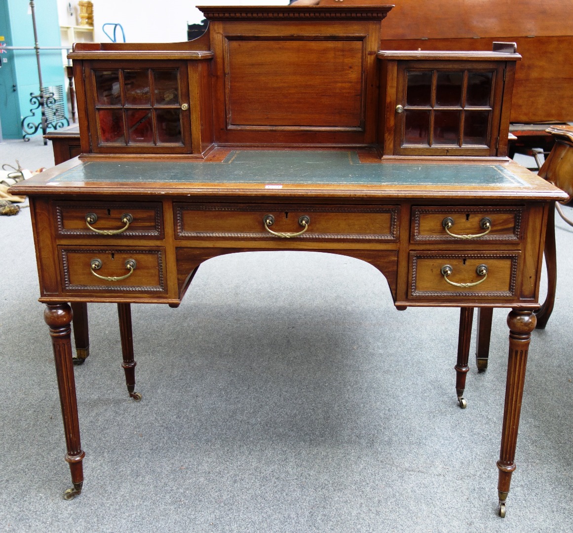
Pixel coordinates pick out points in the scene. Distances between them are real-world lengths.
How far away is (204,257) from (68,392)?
606mm

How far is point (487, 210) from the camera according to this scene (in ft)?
5.37

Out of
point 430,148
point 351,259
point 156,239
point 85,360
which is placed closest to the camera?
point 156,239

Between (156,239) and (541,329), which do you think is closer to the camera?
(156,239)

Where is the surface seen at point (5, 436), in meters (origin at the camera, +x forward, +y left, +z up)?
(2.20, 1.02, -0.62)

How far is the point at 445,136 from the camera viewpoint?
2.03 meters

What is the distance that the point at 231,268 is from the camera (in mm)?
3953

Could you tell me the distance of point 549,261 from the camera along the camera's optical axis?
3.02 metres

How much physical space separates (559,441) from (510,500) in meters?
0.40

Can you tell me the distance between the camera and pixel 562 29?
3.88m

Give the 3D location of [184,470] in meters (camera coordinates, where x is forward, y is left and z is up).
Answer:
(2.04, 0.34, -0.69)

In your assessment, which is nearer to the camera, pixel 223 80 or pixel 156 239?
pixel 156 239

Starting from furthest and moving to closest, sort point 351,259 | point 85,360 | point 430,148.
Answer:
point 351,259, point 85,360, point 430,148

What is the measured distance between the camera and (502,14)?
3.90m

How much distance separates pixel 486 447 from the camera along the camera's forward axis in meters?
2.16

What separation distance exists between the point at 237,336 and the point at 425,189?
5.34 ft

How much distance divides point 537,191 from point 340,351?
1483 mm

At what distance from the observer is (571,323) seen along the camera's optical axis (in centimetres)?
312

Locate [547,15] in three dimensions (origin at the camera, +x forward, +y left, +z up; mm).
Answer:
(3896, -1676, 1615)

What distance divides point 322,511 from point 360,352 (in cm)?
110

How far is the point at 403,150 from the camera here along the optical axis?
2.03 meters

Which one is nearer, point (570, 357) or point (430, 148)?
point (430, 148)

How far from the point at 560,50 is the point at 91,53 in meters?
3.16
